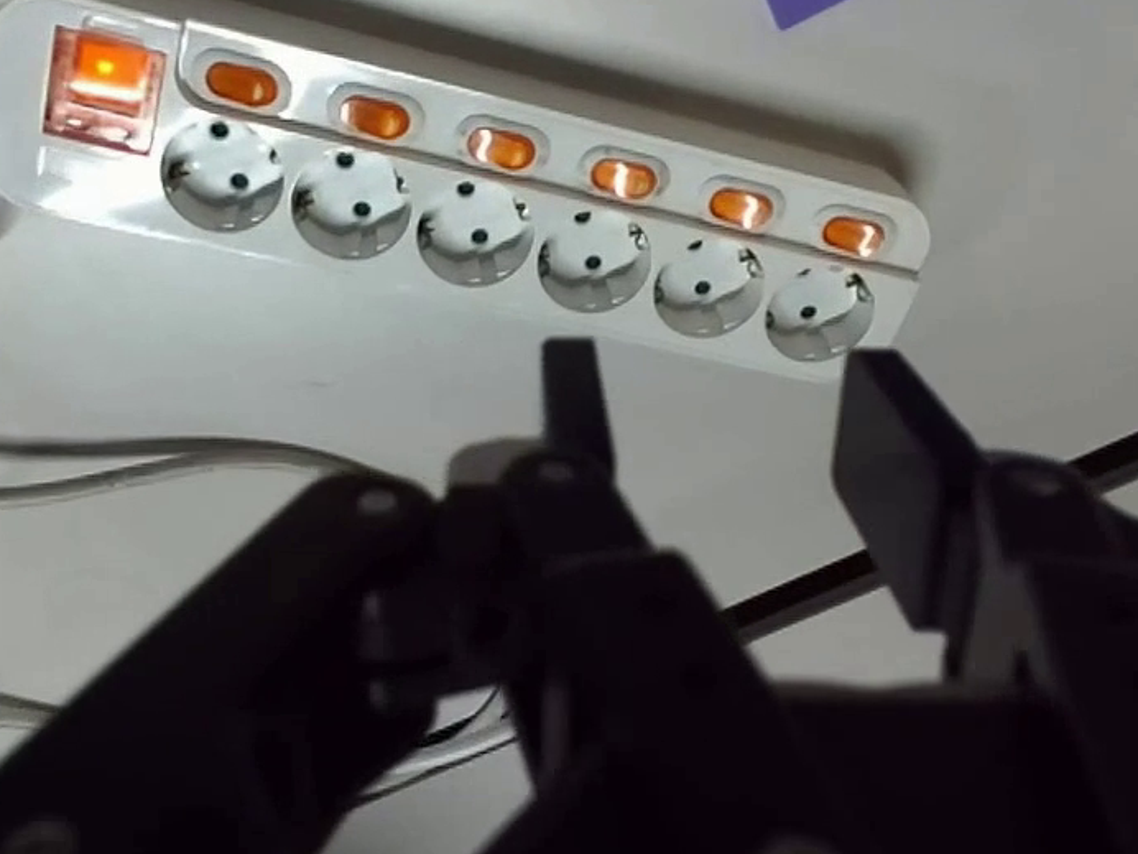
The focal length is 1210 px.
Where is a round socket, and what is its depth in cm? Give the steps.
Location: (219, 155)
Endpoints: (163, 174), (282, 174)
Size in pixels = 282 - 163 = 119 px
Real size: about 3.8 cm
Depth = focal length * real size / size in pixels = 1210 * 3.8 / 119 = 38.6 cm
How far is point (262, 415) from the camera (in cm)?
47.4
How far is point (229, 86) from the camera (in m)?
0.373
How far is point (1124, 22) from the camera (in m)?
0.422
